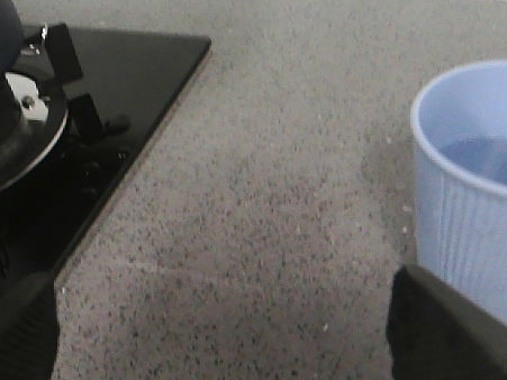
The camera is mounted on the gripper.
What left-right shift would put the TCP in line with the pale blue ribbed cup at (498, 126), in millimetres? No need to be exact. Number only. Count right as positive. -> +118
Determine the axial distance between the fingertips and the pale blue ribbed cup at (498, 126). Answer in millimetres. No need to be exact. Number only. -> 130
